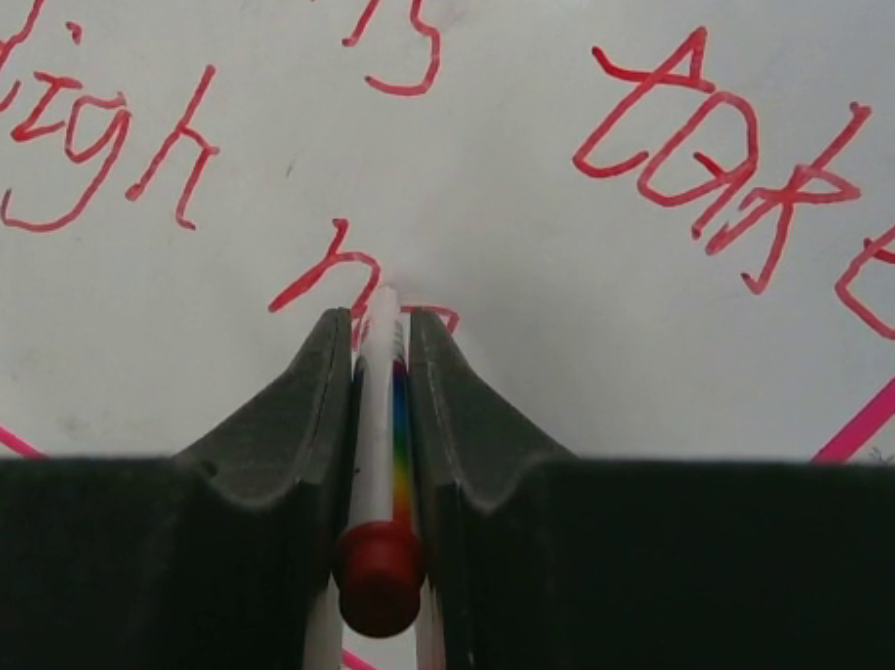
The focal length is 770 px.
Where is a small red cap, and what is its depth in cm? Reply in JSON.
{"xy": [380, 569], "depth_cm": 7.9}
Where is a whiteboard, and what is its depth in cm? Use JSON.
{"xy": [75, 217], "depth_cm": 23.1}
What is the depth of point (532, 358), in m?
0.196
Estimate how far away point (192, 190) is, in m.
0.213
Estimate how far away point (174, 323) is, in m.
0.227
